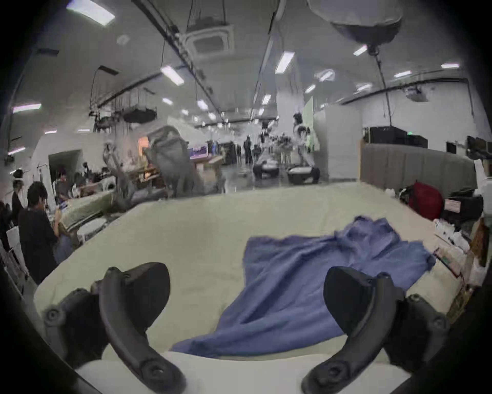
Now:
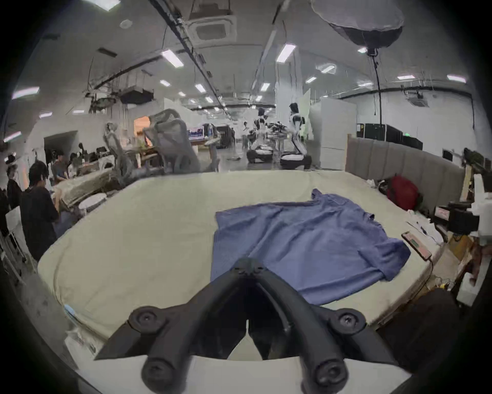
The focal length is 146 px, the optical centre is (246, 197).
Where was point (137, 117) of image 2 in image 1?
[140, 136]
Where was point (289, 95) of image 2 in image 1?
[291, 105]
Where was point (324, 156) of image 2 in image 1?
[332, 166]
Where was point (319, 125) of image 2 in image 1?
[324, 134]
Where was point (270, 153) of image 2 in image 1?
[276, 167]
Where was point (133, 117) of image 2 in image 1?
[137, 137]
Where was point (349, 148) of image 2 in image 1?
[363, 156]
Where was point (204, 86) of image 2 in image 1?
[206, 102]
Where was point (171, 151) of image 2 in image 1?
[172, 172]
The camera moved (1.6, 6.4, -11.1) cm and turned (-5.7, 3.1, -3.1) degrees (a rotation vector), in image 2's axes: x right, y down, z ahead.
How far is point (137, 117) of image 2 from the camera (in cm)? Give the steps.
Same point in image 1: (140, 136)
Lens distortion: too large to triangulate
Estimated depth ~ 519.6 cm
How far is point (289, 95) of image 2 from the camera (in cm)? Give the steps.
Same point in image 1: (291, 105)
Lens distortion: too large to triangulate
Estimated depth ~ 489.7 cm
